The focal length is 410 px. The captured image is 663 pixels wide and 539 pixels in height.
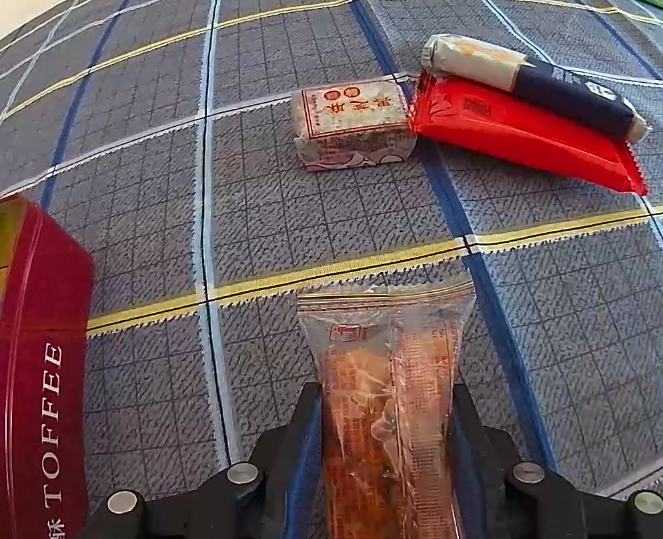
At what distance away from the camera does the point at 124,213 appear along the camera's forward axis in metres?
0.18

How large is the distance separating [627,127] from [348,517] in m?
0.20

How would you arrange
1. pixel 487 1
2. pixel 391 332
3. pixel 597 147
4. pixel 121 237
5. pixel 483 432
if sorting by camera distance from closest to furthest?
pixel 483 432 < pixel 391 332 < pixel 597 147 < pixel 121 237 < pixel 487 1

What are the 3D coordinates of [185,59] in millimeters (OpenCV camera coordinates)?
(-103, -142, 240)

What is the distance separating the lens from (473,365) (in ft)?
0.44

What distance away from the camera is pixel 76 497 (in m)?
0.12

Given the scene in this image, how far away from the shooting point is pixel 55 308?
0.14 metres

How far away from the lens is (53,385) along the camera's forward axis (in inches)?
4.91

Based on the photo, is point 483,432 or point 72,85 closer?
point 483,432

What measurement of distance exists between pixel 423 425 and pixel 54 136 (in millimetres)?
281

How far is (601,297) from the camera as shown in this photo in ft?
0.46

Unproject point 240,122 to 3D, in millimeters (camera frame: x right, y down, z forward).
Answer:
(-49, -76, 201)

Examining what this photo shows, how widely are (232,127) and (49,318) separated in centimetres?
12.8

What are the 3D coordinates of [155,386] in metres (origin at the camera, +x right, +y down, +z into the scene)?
(-0.069, 0.043, 0.143)

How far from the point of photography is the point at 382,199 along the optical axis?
0.557 feet

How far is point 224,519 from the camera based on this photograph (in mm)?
63

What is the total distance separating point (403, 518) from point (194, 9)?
14.36 inches

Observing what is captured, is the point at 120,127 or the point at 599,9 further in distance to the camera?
the point at 599,9

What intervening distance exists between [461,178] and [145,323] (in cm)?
14.8

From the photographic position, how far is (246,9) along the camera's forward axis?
0.873 ft

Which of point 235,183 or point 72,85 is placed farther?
point 72,85

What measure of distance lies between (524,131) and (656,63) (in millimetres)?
213

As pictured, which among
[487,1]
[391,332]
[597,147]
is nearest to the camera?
[391,332]
